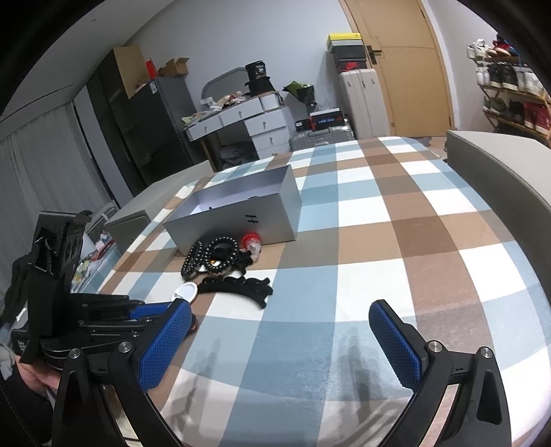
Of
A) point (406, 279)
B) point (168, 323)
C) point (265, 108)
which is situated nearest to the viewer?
point (168, 323)

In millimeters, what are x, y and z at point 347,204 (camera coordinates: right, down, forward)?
(92, -48, 281)

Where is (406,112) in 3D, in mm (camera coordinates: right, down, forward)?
(1263, -1279, 1582)

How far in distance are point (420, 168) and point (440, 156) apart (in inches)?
56.20

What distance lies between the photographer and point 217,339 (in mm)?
170

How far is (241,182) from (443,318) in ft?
1.033

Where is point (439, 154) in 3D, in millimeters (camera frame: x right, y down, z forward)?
(1253, -665, 1236)

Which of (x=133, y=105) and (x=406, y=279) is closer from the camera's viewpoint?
(x=406, y=279)

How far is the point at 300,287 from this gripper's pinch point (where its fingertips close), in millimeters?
66

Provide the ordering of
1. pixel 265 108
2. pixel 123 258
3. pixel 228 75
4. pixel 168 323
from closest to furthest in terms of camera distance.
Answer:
pixel 168 323, pixel 123 258, pixel 265 108, pixel 228 75

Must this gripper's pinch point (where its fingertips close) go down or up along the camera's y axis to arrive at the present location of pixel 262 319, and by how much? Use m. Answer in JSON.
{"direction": "down", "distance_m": 0.034}

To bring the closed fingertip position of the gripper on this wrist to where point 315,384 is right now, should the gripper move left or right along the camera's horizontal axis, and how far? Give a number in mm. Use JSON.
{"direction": "right", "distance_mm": 22}

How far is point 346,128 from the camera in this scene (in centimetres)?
127.5

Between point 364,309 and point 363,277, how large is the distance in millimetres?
34

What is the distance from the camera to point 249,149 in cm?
196.6

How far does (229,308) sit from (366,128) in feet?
5.467

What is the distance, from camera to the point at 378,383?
0.335 ft

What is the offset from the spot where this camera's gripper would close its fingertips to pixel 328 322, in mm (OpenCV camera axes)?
(36, 29, 25)

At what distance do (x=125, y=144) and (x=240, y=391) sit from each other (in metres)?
2.930

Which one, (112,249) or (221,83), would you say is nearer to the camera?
(112,249)

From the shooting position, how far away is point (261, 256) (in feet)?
0.812

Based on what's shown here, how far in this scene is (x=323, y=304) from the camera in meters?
0.169

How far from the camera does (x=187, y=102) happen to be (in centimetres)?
182.2

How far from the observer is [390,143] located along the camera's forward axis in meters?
0.453

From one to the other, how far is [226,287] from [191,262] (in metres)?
0.083

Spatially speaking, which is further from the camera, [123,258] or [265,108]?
[265,108]

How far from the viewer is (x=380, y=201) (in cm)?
26.2
